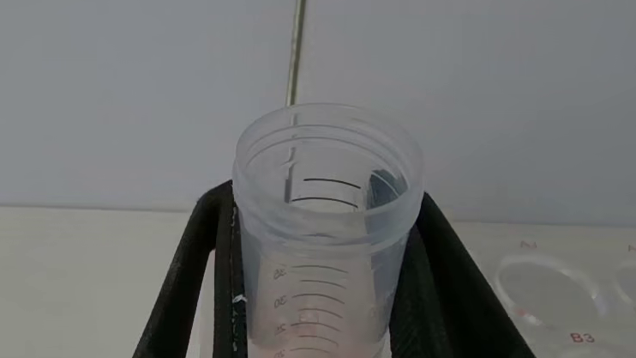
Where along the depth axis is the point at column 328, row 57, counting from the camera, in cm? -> It's 24.5 cm away.
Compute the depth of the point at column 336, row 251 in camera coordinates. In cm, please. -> 9.5 cm or so.
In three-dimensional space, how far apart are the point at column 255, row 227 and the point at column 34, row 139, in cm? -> They're about 19.6 cm apart.
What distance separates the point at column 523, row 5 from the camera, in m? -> Estimated at 0.242 m.
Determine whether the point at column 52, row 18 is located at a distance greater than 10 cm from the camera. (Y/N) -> Y
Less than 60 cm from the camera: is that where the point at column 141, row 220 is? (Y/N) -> Y
